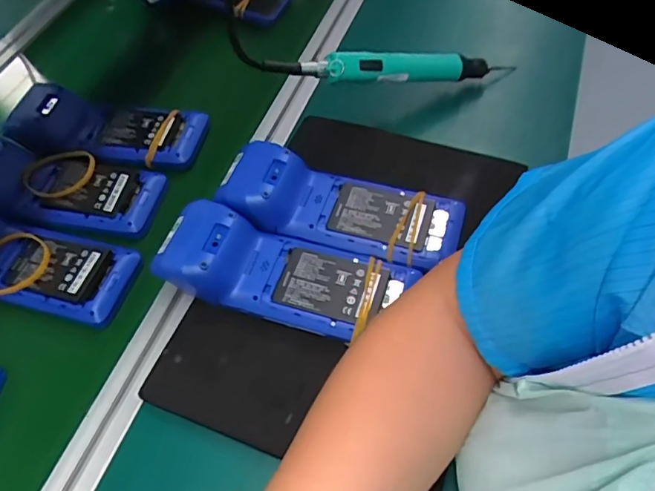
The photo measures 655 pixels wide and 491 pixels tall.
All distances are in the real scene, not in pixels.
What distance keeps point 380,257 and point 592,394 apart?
0.798ft

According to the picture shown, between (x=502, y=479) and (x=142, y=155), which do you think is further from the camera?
(x=142, y=155)

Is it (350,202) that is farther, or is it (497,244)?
(350,202)

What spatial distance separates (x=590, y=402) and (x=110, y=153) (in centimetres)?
52.0

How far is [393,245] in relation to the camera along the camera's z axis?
459 millimetres

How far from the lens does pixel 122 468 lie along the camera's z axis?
0.41m

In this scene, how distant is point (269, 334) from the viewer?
443mm

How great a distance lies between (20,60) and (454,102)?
2.299 ft

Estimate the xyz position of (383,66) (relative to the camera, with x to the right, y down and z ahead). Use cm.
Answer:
(5.8, -18.5, 53.1)

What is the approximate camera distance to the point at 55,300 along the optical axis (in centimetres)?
47.4

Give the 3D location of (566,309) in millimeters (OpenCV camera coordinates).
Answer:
(122, 33, 262)

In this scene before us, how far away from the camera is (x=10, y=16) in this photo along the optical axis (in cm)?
76.0

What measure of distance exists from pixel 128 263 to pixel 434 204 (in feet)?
0.97

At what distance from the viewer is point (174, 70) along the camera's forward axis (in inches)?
34.28

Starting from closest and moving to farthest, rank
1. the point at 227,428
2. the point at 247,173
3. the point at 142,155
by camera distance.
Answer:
the point at 227,428, the point at 247,173, the point at 142,155

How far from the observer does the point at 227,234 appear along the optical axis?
442mm

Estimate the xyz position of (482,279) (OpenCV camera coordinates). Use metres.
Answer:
(0.092, 0.020, 0.307)

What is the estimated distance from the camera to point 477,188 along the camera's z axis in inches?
22.29

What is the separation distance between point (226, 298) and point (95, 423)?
0.15 meters

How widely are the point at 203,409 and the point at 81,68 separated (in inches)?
27.25

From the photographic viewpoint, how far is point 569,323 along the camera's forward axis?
26.5cm

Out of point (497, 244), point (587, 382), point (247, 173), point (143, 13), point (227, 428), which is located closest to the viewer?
point (587, 382)

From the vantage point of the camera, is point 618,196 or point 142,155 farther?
point 142,155
